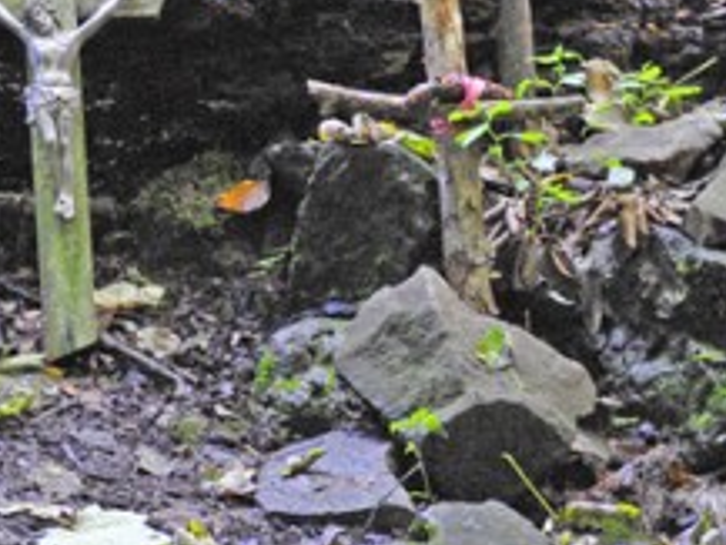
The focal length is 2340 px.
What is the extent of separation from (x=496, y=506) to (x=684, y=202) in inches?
56.9

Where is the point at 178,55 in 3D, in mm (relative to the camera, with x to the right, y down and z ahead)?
(-528, -625, 6729)

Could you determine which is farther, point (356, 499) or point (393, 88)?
point (393, 88)

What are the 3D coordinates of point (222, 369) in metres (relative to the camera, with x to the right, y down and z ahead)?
(-0.38, 0.26, 6.29)

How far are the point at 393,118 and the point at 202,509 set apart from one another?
1.41 meters

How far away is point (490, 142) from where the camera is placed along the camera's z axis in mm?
6496

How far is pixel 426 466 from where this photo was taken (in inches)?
218

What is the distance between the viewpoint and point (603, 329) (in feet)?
20.0

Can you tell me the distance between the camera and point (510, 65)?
6.63 meters

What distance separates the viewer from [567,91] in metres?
6.87

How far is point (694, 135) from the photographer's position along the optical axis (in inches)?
253

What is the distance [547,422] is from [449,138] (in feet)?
2.84

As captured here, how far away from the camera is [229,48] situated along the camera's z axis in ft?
22.1

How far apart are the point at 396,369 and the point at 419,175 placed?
776mm

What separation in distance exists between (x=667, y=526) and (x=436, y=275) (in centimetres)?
88

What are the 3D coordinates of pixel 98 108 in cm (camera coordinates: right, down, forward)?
(-76, -47, 673)

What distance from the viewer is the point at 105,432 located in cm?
583

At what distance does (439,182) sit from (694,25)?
4.77 feet

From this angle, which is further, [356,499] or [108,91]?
[108,91]

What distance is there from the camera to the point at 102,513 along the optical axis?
17.3 ft
